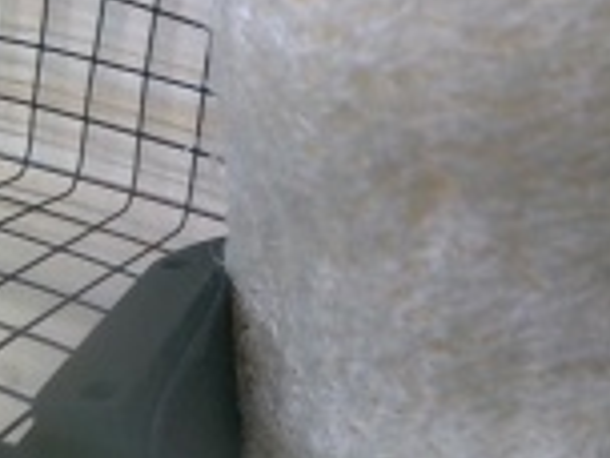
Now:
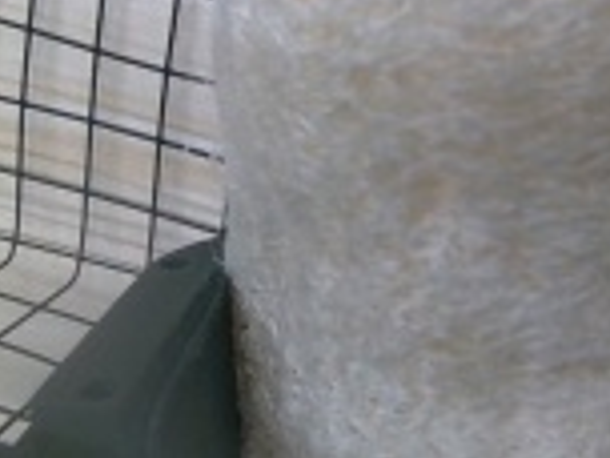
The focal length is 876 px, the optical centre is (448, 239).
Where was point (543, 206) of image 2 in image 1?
moved
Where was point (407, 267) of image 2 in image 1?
moved
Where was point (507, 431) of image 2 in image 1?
moved
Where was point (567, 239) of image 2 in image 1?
moved
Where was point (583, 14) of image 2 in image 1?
moved
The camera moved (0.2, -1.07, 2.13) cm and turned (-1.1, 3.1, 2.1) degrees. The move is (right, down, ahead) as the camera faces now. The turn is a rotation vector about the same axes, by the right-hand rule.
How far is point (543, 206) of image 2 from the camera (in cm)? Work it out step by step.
Same point in image 1: it moved, so can't triangulate
Depth by eye ~ 6.2 cm
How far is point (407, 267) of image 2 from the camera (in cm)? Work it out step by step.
Same point in image 1: it moved, so can't triangulate
Depth by eye ~ 6.5 cm
